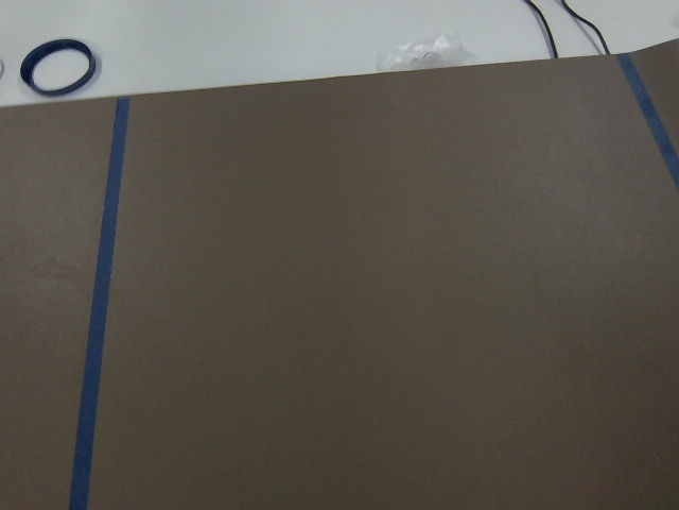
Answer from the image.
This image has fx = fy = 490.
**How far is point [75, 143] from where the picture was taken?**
37.3 centimetres

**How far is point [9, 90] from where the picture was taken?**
45.7 centimetres

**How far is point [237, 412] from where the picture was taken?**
28.6 centimetres

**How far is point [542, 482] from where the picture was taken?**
26.6 centimetres

